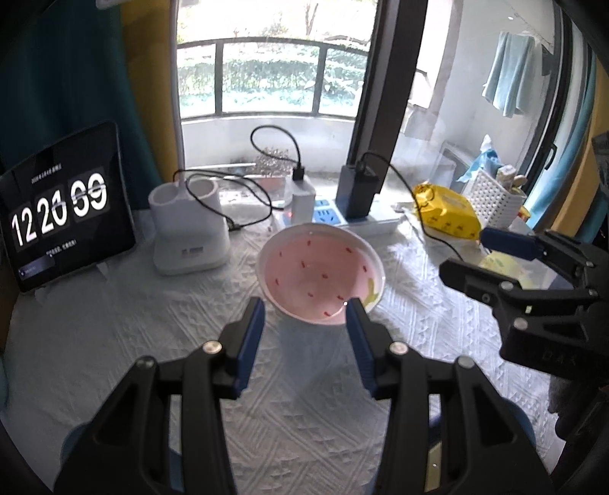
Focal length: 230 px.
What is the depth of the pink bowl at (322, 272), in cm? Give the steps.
Actual size ~ 10.6 cm
Opposite edges: (306, 322), (335, 226)
Size in the image = sqrt((335 - 306)**2 + (322 - 226)**2) = 100 px
Depth = focal length * actual size / size in the image = 230 * 10.6 / 100 = 24.4 cm
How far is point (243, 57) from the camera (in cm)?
122.2
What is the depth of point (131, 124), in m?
0.19
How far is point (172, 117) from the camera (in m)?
0.22
